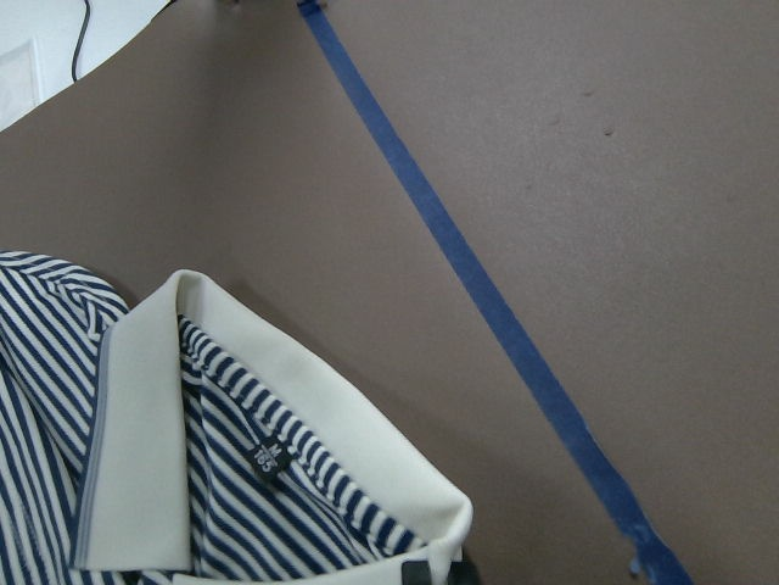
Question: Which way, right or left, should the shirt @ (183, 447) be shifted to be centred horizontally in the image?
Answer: right

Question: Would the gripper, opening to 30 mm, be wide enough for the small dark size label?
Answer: Yes.

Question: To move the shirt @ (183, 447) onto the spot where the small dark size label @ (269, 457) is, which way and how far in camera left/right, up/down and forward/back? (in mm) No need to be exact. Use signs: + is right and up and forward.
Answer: (34, -1, -10)

